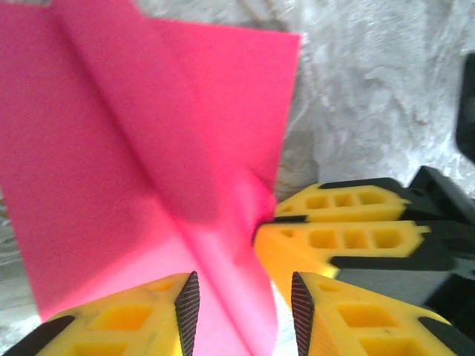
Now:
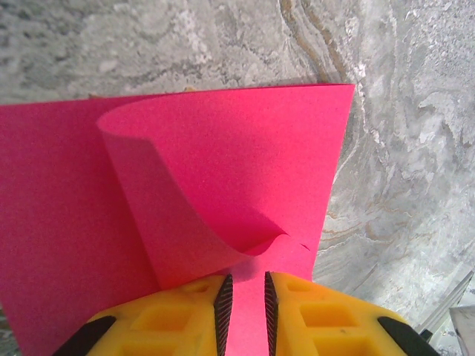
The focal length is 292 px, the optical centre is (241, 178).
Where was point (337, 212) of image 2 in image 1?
[292, 167]
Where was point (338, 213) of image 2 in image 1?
[294, 168]
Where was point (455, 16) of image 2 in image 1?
out of view
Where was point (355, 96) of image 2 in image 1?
[300, 59]
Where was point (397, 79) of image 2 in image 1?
[340, 50]
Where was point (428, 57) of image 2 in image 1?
[369, 33]
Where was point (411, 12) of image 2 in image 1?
out of view
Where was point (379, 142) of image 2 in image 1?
[328, 105]
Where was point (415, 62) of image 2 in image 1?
[357, 36]
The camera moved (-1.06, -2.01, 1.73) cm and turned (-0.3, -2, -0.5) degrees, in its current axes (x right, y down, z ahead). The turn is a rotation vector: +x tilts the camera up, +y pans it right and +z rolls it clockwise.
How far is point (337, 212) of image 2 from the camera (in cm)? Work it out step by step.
In image 1: (292, 167)
Lens distortion: small
Without the rotation = (292, 167) rotated by (0.3, 2, 0.5) degrees = (303, 166)
Parallax in y = 166 - 212 = -46 px
Pixels from centre = 166 - 178 = -12 px
Depth = (focal length * move down - pixels from centre * move ahead) / parallax = (292 * (-2.01) - (-12) * 1.73) / (-46) = (-586.92 - (-20.76)) / (-46) = -566.16 / (-46) = 12.3 cm
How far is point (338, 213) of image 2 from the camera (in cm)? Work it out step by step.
In image 1: (294, 168)
Lens distortion: small
Without the rotation = (294, 168) rotated by (0.3, 2, 0.5) degrees = (305, 167)
Parallax in y = 167 - 213 = -46 px
Pixels from centre = 167 - 178 = -11 px
Depth = (focal length * move down - pixels from centre * move ahead) / parallax = (292 * (-2.01) - (-11) * 1.73) / (-46) = (-586.92 - (-19.03)) / (-46) = -567.89 / (-46) = 12.3 cm
